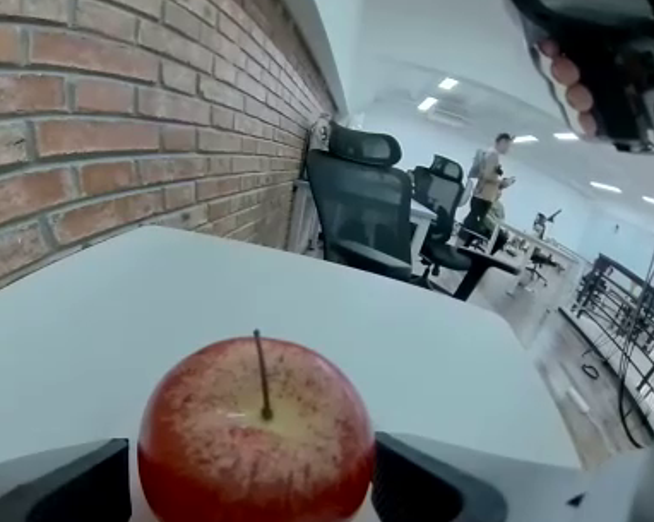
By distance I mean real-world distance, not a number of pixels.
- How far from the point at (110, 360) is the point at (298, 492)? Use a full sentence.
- The point at (298, 492) and the point at (110, 360) are 0.162 metres apart.
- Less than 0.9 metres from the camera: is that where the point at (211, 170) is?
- yes
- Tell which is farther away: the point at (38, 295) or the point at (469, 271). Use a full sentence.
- Of the point at (38, 295) and the point at (469, 271), the one farther from the camera is the point at (469, 271).
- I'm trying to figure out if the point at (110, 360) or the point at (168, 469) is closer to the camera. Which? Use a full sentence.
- Measured from the camera, the closer of the point at (110, 360) and the point at (168, 469) is the point at (168, 469).
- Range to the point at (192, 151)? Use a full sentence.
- The range from the camera to the point at (192, 151) is 0.496 metres.
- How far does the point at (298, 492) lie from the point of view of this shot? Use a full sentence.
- The distance from the camera to the point at (298, 492) is 0.055 metres.
